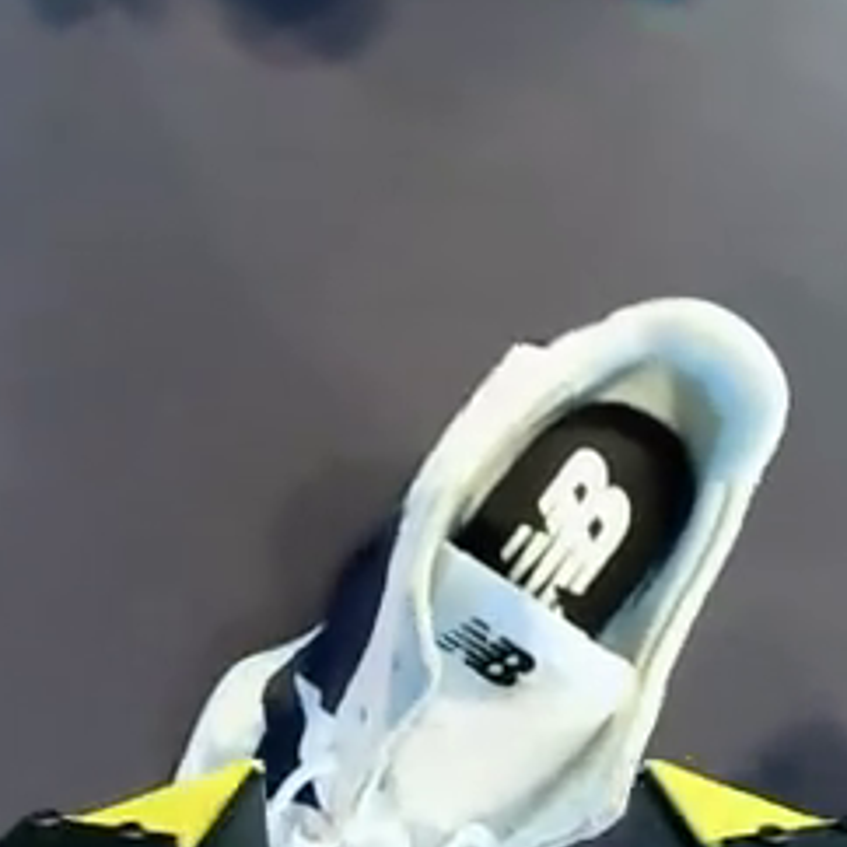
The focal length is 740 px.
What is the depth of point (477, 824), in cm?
16.8
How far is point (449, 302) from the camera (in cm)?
26.9
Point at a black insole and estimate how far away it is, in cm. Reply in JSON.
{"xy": [589, 512], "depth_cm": 18.1}
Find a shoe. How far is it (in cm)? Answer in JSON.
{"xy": [449, 733], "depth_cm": 16.6}
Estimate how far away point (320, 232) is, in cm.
26.7
